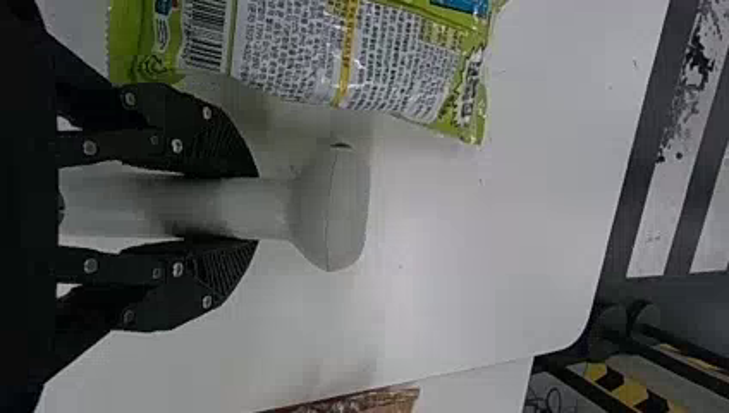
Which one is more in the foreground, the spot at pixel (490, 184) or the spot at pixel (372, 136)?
The spot at pixel (372, 136).
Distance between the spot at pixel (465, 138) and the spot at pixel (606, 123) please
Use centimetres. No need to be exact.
20cm.
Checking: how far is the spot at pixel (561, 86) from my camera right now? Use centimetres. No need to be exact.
34cm.
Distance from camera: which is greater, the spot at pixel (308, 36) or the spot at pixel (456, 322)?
The spot at pixel (456, 322).
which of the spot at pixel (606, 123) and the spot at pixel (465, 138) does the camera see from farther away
The spot at pixel (606, 123).
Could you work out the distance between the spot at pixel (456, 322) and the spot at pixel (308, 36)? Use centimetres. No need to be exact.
27cm.
